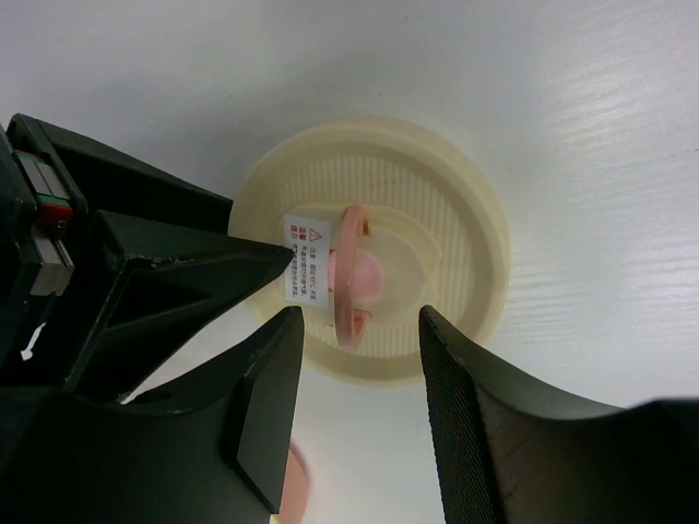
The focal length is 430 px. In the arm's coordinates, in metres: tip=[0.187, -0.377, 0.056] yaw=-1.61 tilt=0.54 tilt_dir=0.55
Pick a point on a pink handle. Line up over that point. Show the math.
Pink handle: at (351, 321)
Where the gripper would land: (376, 288)
Error right in the picture ~ -0.006 m
Error up in the picture ~ -0.007 m
Picture right, in the arm's axes = (cos(yaw), sin(yaw)) = (cos(-1.61), sin(-1.61)) = (-0.039, -0.999)
Picture up, in the arm's axes = (-sin(yaw), cos(yaw)) = (0.999, -0.039)
Move = error right * picture right + error up * picture up = -0.006 * (-0.039, -0.999) + (-0.007) * (0.999, -0.039) = (-0.007, 0.006) m
New position = tip + move = (0.187, -0.377) + (-0.007, 0.006) = (0.180, -0.371) m
Distance to move = sqrt((-0.007)**2 + 0.006**2) = 0.009 m
Lined up before the move (within 0.02 m)? 0.009 < 0.02, so yes
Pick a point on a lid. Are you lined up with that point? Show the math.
Lid: at (391, 221)
Where the gripper would land: (376, 288)
Error right in the picture ~ 0.005 m
Error up in the picture ~ 0.028 m
Picture right, in the arm's axes = (cos(yaw), sin(yaw)) = (cos(-1.61), sin(-1.61)) = (-0.039, -0.999)
Picture up, in the arm's axes = (-sin(yaw), cos(yaw)) = (0.999, -0.039)
Move = error right * picture right + error up * picture up = 0.005 * (-0.039, -0.999) + 0.028 * (0.999, -0.039) = (0.028, -0.006) m
New position = tip + move = (0.187, -0.377) + (0.028, -0.006) = (0.215, -0.383) m
Distance to move = sqrt(0.028**2 + (-0.006)**2) = 0.029 m
Lined up (within 0.02 m)? 0.029 >= 0.02, so no
